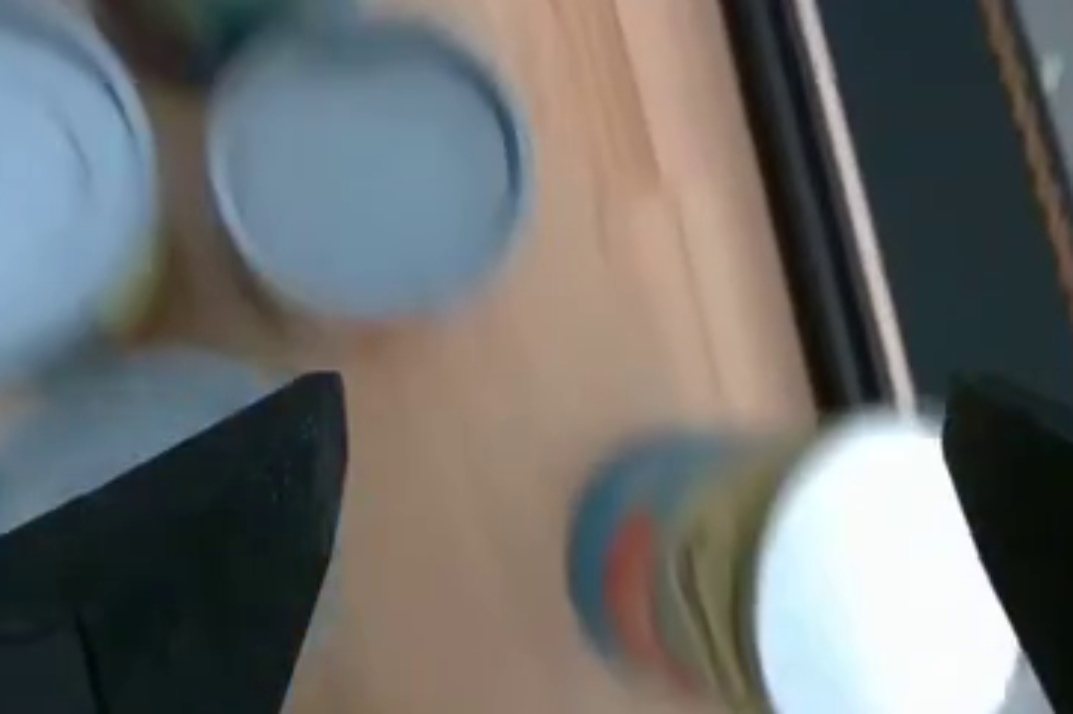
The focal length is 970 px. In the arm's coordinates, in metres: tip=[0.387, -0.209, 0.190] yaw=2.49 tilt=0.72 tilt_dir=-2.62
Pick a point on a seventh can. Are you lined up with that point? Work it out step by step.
Seventh can: at (816, 585)
Where the gripper would land, going straight down: (400, 484)
Offset right in the image: about 0.060 m
Offset up in the image: about -0.023 m
Image right, in the arm's axes = (cos(yaw), sin(yaw)) = (cos(2.49), sin(2.49)) = (-0.795, 0.606)
Image up, in the arm's axes = (-sin(yaw), cos(yaw)) = (-0.606, -0.795)
Move = offset right * image right + offset up * image up = 0.060 * (-0.795, 0.606) + (-0.023) * (-0.606, -0.795) = (-0.034, 0.055) m
Goal = tip + move = (0.387, -0.209) + (-0.034, 0.055) = (0.353, -0.154) m
Distance to move = sqrt((-0.034)^2 + 0.055^2) = 0.065 m
Lined up (within 0.02 m)? 0.065 >= 0.02, so no
